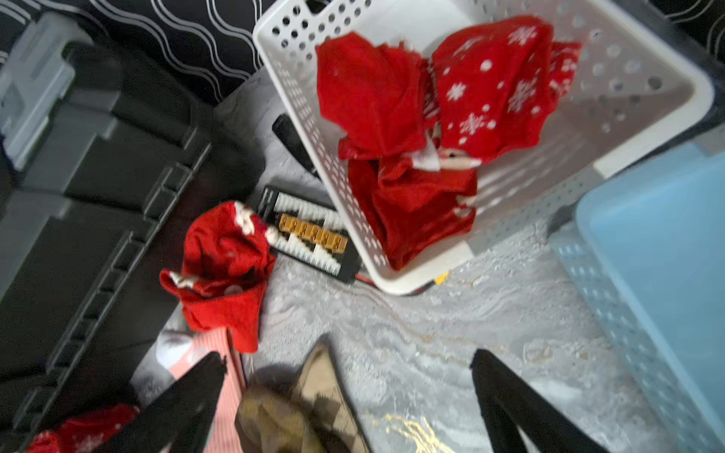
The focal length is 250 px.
Does reaching the Santa sock near 223,270 mean moving the hand left or right?
Answer:
Left.
Does reaching the white basket near 643,90 mean moving the hand left or right?
Answer:
Right.
wrist cam says up or down from the gripper's centerline for the white basket near 643,90?
Answer:
Up.
Please estimate how far the white basket near 643,90 lies ahead of the gripper tips along its pointing axis. Give it in millimeters.
Answer:
111 mm.
In this picture, how far from the camera is the Santa sock near 223,270, in millimeters?
Answer:
286 mm.
